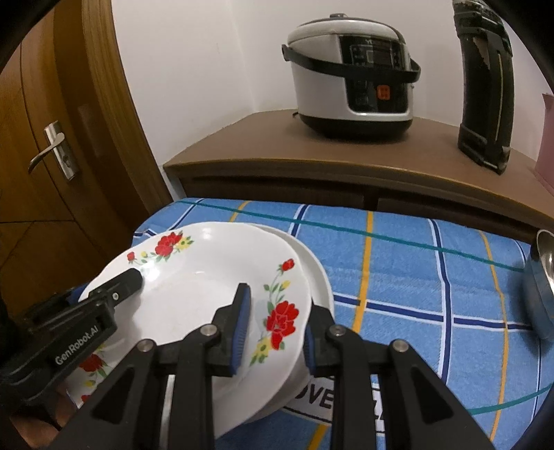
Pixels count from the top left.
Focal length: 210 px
Question: Would you say the sideboard at (262, 145) or the flowered plate at (207, 294) is farther from the camera?
Answer: Comparing the sideboard at (262, 145) with the flowered plate at (207, 294), the object at greater depth is the sideboard.

Question: What's the length of the vector from the white-and-black rice cooker at (350, 72) to the flowered plate at (207, 294)?
Answer: The vector from the white-and-black rice cooker at (350, 72) to the flowered plate at (207, 294) has a length of 30.0 cm.

Question: The blue tablecloth at (409, 277) is how far from the camera?
Answer: The range from the camera to the blue tablecloth at (409, 277) is 15.6 cm.

Question: So how far away from us is the white-and-black rice cooker at (350, 72) in this picture?
Answer: From the lens, the white-and-black rice cooker at (350, 72) is about 19.9 cm away.

Question: Please tell me whether point (217, 312) or point (348, 374) is farther from the camera.
Answer: In terms of distance to the camera, between point (217, 312) and point (348, 374) the larger belongs to point (217, 312).

